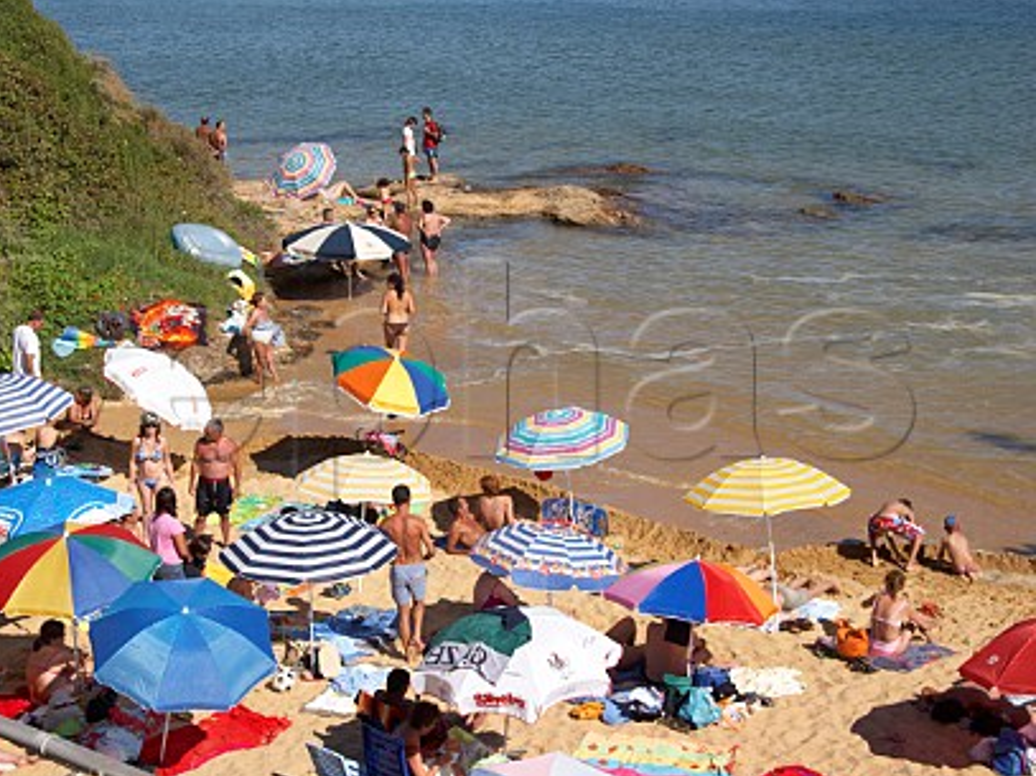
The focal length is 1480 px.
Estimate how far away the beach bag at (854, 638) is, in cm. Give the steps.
Endpoints: (847, 620), (847, 660)
True span ≈ 33.1 cm
Span in the image = 660 − 620 = 40 px
Depth = focal length × true span / span in the image = 1480 × 33.1 / 40 = 1224.7 cm
